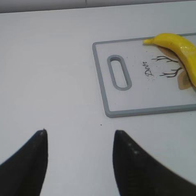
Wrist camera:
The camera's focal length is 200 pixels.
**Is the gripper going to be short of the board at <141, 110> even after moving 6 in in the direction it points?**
Yes.

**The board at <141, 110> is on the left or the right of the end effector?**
Right.

